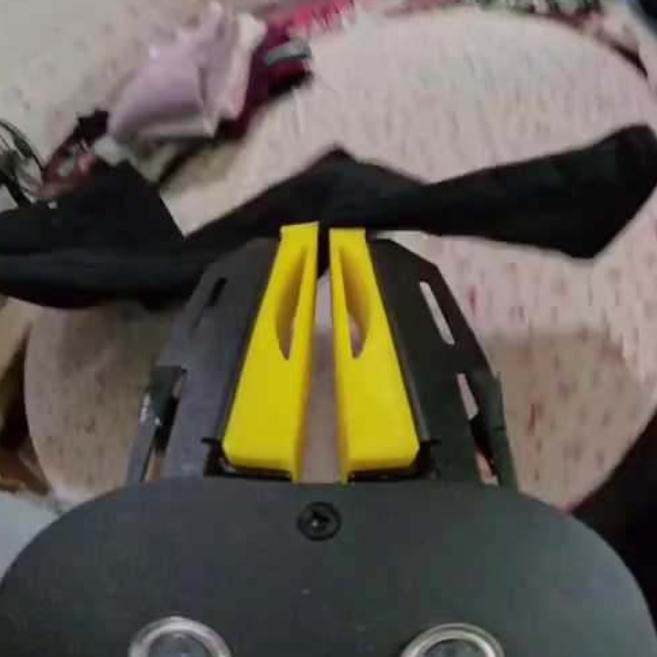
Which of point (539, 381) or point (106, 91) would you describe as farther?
point (106, 91)

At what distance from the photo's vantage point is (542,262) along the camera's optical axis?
38.4 cm

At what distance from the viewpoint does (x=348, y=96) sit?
28.86 inches

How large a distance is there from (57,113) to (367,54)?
217.7 centimetres

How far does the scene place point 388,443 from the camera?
6.9 cm

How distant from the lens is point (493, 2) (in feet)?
2.769

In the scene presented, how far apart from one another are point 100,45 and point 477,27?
2613mm

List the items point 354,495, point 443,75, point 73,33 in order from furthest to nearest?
point 73,33 → point 443,75 → point 354,495

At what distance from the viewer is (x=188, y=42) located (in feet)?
2.258

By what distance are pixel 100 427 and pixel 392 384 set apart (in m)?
0.599

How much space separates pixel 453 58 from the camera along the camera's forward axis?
25.86 inches

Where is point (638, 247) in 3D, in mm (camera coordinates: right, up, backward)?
(348, 68, -336)

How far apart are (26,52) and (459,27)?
2.542m

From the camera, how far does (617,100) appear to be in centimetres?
42.7

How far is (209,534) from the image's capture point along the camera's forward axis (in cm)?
5.1

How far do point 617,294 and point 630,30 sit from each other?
49.1 cm

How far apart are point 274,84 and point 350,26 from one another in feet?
1.823

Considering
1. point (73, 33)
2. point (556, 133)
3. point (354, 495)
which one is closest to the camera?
point (354, 495)

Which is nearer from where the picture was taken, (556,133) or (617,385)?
(617,385)

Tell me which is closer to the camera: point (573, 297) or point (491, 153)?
point (573, 297)

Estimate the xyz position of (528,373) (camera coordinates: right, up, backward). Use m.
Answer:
(0.190, -0.050, -0.341)

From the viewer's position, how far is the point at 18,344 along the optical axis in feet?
4.871

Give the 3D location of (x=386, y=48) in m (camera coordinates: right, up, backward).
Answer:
(0.163, 0.722, -0.803)
